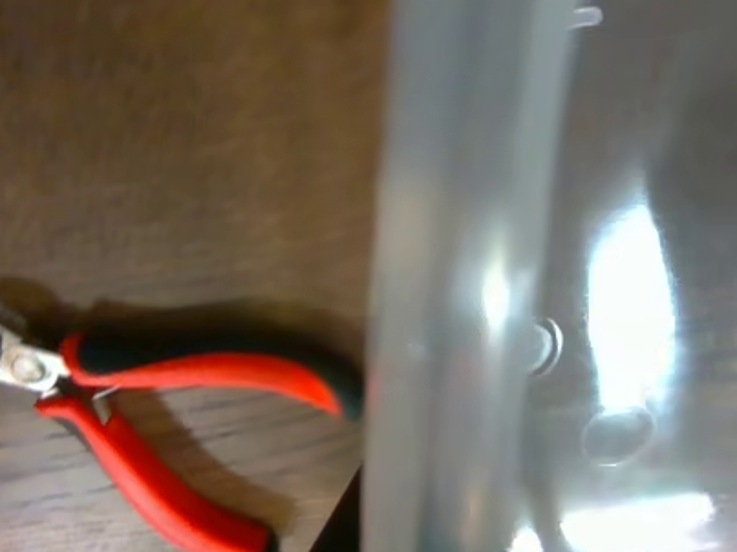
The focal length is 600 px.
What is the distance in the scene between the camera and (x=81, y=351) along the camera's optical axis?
0.164m

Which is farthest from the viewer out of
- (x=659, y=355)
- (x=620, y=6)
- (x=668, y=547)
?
(x=668, y=547)

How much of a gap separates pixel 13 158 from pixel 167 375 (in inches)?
2.60

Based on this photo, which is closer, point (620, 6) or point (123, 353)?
point (620, 6)

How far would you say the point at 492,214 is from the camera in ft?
0.502

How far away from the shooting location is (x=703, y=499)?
0.589 feet

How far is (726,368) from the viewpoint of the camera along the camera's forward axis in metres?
0.164

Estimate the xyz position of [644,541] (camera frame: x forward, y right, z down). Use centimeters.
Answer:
(18.6, 8.9, 8.6)

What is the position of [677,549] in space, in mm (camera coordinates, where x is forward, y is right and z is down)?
(187, 101, 89)

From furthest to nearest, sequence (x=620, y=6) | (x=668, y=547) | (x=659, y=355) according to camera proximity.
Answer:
(x=668, y=547)
(x=659, y=355)
(x=620, y=6)

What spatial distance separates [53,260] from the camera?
0.161m

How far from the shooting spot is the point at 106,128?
14.9 cm

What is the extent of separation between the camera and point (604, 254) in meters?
0.155

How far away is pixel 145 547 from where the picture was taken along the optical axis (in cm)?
19.2

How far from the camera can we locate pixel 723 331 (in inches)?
6.31

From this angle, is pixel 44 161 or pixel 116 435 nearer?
pixel 44 161

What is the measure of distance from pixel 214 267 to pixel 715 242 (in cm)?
13.4

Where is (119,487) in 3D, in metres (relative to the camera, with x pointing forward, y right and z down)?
(0.179, -0.072, 0.061)

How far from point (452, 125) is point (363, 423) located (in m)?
0.088

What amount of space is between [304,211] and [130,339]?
6.1 centimetres

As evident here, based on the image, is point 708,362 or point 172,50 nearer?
point 172,50

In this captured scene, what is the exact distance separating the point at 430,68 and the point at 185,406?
0.115 metres

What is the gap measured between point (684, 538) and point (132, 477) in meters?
0.172
